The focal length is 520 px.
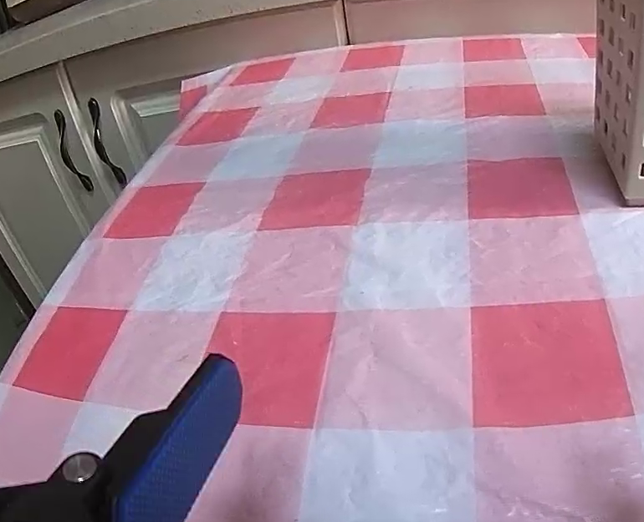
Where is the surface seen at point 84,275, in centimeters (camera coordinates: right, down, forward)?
(-14.5, 1.1, 28.8)

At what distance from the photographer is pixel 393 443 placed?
6.58 inches

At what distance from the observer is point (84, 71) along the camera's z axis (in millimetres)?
585

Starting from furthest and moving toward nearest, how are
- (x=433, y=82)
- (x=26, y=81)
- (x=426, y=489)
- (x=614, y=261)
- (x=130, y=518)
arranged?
1. (x=26, y=81)
2. (x=433, y=82)
3. (x=614, y=261)
4. (x=426, y=489)
5. (x=130, y=518)

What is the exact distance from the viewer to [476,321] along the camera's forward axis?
19.8cm

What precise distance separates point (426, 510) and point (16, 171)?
81.6 centimetres

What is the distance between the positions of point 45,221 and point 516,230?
793 mm

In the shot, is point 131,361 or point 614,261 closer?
point 614,261

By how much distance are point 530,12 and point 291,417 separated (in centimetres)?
43.6

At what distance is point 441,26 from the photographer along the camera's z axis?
1.518 ft

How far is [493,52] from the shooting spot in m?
0.419

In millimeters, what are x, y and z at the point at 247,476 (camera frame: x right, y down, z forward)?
(-30, 75, 170)

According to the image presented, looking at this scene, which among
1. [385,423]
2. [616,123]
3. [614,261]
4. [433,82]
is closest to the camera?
[385,423]

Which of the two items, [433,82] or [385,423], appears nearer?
[385,423]

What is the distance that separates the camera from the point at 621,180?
0.224 meters

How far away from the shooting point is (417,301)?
0.213 metres

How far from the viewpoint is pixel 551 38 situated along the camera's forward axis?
1.401 ft

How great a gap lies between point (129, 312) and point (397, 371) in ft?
0.471

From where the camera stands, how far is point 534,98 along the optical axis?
0.336m

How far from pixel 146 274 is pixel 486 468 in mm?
200

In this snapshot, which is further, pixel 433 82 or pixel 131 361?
pixel 433 82

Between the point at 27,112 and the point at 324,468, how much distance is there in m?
0.706

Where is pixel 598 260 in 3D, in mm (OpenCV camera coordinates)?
(120, 1, 204)
